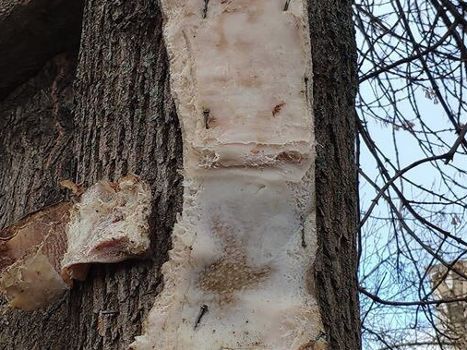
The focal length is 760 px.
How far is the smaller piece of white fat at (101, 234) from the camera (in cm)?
116.7
